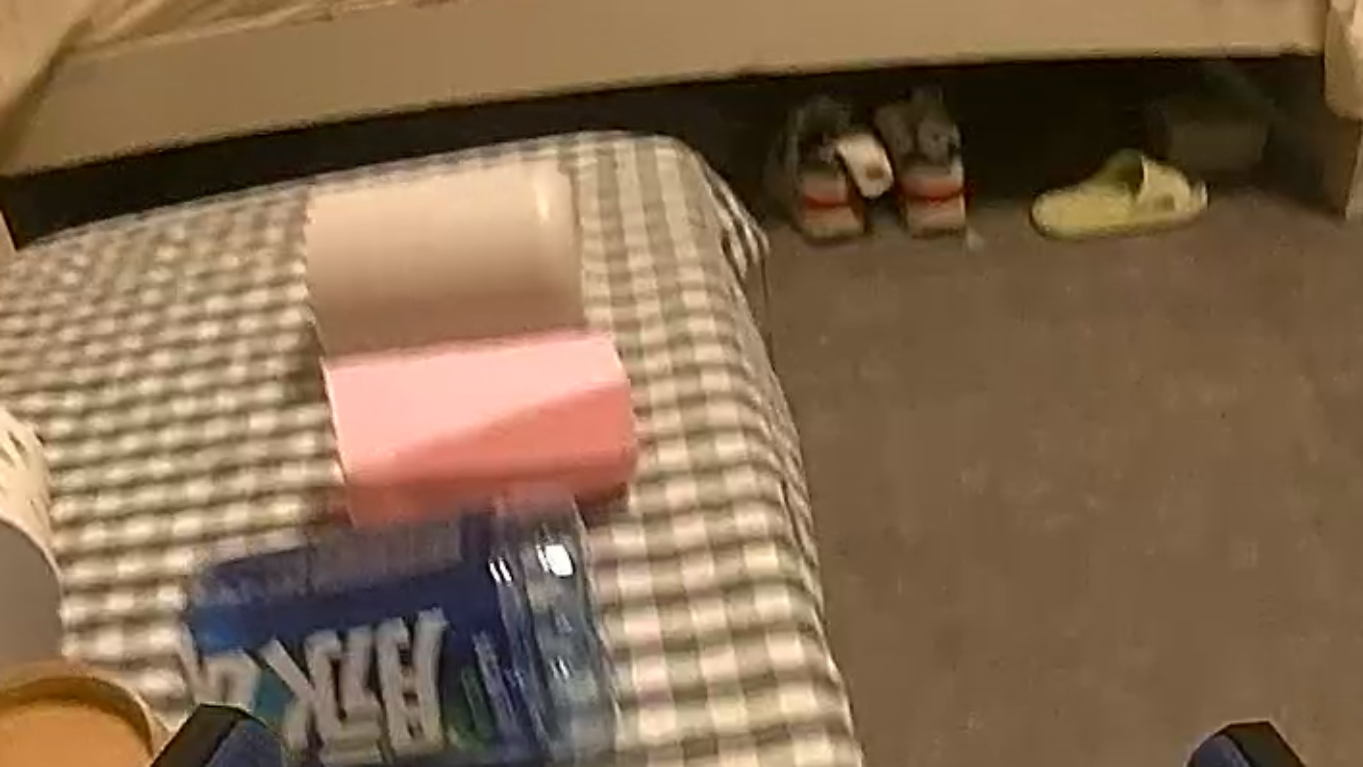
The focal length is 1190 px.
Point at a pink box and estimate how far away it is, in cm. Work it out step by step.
Position in the image: (529, 416)
Opposite edges: (337, 443), (631, 407)
Size in pixels = √((631 - 337)² + (443 - 407)²) = 296 px
True size ≈ 9.4 cm
Depth = focal length · true size / size in pixels = 1190 · 9.4 / 296 = 37.8 cm
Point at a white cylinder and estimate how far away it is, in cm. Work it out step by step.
Position in the image: (454, 252)
Opposite edges: (308, 274), (578, 241)
Size in pixels = √((578 - 308)² + (274 - 241)²) = 272 px
True size ≈ 10.4 cm
Depth = focal length · true size / size in pixels = 1190 · 10.4 / 272 = 45.5 cm
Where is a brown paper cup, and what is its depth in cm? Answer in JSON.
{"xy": [39, 754], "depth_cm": 22.8}
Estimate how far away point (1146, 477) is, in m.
1.134
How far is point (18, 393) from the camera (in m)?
0.475
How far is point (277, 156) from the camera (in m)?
1.570
